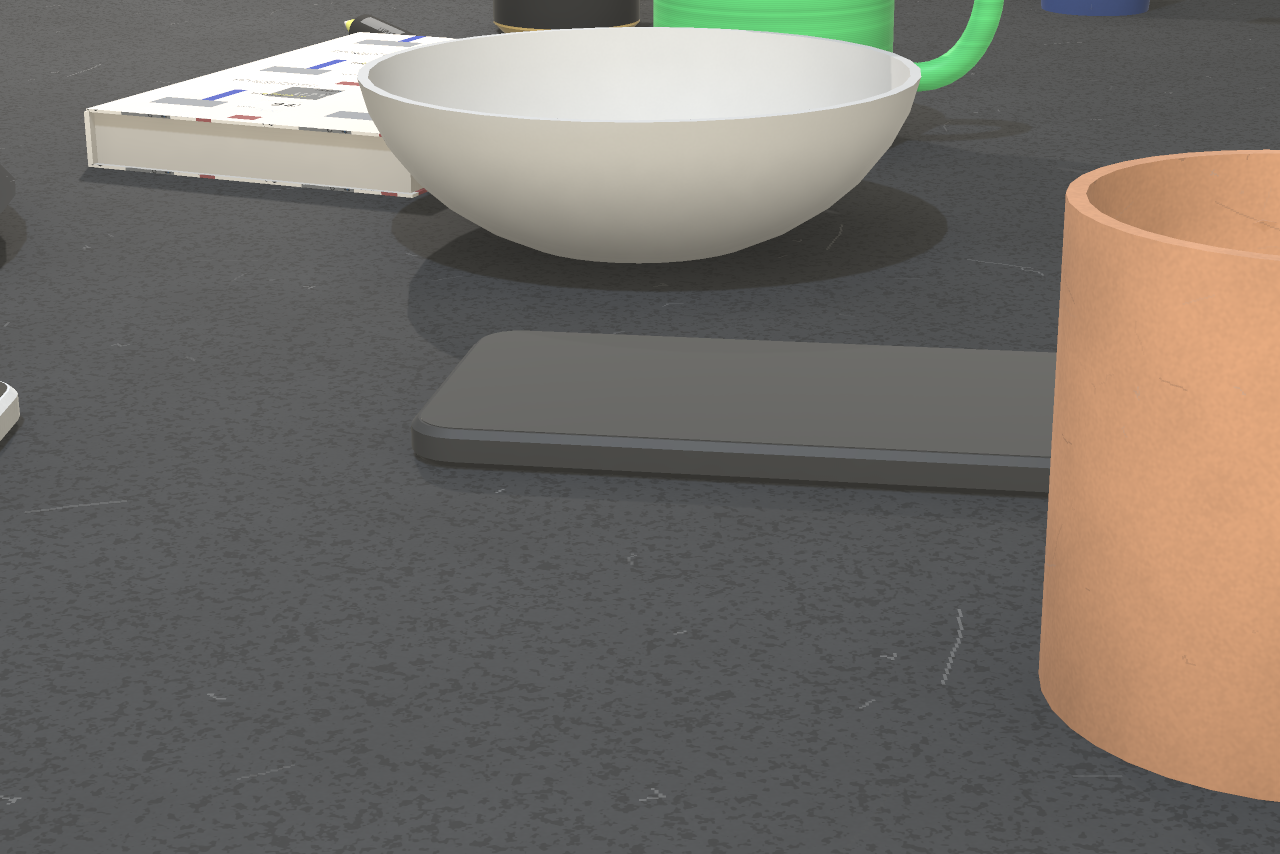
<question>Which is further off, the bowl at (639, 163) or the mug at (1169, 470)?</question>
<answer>the bowl</answer>
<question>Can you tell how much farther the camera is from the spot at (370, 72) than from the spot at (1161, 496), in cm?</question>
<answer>31.8 centimeters</answer>
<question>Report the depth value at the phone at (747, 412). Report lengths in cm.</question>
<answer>47.0 centimeters</answer>
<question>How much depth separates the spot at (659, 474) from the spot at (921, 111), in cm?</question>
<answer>37.5 centimeters</answer>
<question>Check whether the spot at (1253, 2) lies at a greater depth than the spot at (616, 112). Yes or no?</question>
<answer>yes</answer>
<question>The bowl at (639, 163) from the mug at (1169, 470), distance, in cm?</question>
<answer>27.1 centimeters</answer>
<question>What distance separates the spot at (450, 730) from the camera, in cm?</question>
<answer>34.8 centimeters</answer>
